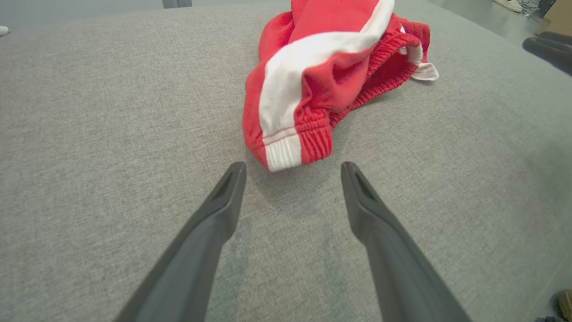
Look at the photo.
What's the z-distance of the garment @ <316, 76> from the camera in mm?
105 millimetres.
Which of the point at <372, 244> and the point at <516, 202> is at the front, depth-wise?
The point at <372, 244>.
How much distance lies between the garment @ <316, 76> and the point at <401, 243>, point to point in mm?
74 millimetres.
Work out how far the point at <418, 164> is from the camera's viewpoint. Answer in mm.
179 millimetres.
